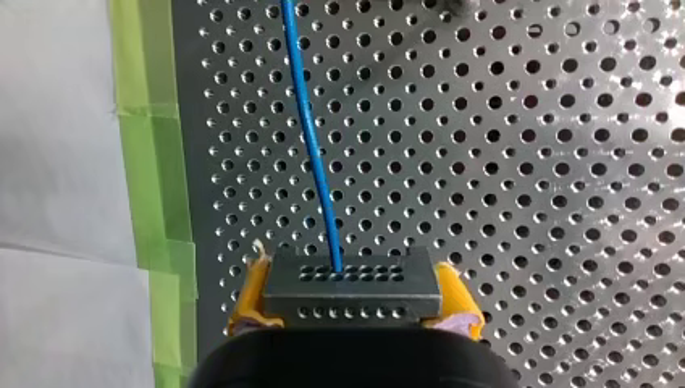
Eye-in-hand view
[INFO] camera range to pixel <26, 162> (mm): 392
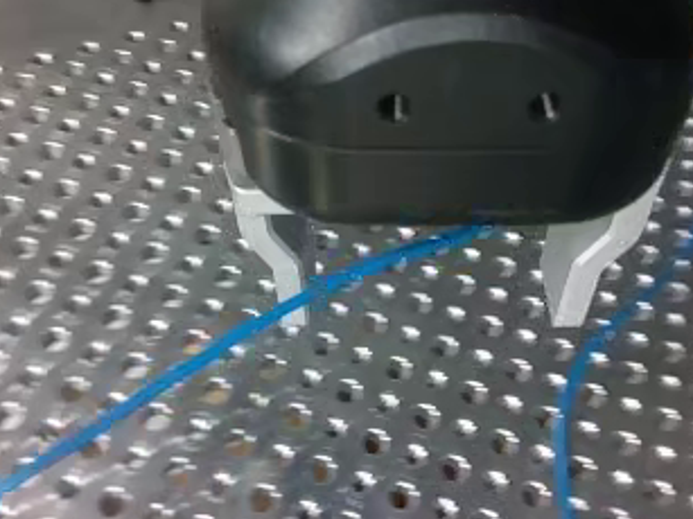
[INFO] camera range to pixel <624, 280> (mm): 274
